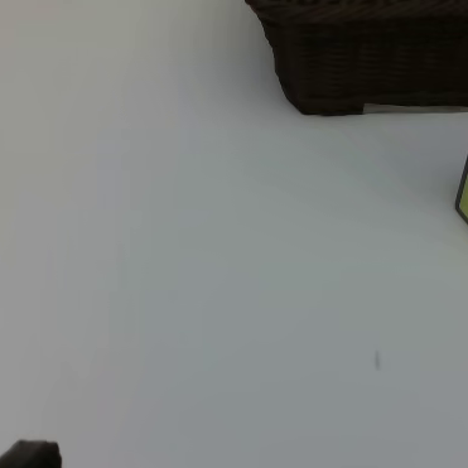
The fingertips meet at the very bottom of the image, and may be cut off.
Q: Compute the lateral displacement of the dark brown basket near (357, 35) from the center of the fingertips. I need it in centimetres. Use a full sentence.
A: Measured left/right from the fingertips, the dark brown basket near (357, 35) sits 5 cm to the right.
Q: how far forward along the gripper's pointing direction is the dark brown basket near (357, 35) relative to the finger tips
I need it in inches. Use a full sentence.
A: The approach-axis offset between the TCP and the dark brown basket near (357, 35) is 15 in.
